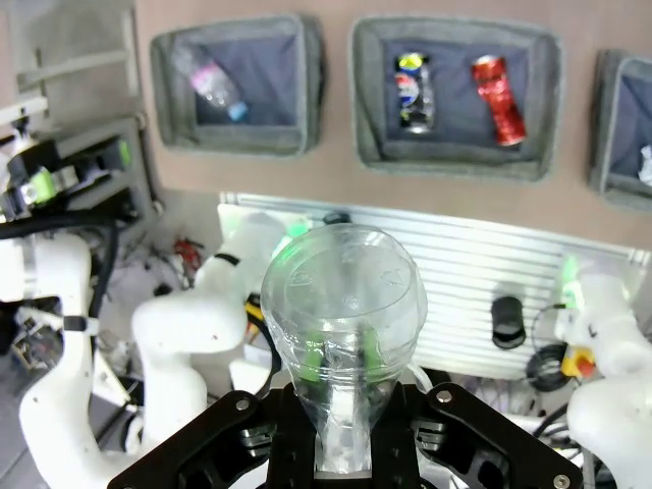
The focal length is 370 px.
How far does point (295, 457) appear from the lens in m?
0.082

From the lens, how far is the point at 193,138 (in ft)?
2.178

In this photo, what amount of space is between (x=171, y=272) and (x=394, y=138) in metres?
2.015

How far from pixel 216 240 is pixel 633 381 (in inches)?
75.56

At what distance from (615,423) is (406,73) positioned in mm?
592

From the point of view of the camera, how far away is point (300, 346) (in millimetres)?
92

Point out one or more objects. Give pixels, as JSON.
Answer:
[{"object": "clear plastic cup", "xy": [343, 295]}]

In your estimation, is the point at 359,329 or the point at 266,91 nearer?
the point at 359,329

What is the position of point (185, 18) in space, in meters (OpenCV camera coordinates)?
(-0.250, -0.425, 0.554)

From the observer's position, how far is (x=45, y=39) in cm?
160.3

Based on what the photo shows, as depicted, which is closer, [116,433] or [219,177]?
[219,177]

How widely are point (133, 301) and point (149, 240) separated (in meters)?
0.724

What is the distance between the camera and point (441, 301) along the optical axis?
0.862 m

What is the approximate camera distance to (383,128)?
551 millimetres

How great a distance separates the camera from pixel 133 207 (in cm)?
182.8

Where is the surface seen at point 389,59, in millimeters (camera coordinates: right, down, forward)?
(98, -284, 496)

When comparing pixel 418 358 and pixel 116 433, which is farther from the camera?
pixel 116 433

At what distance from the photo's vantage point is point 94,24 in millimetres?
1488
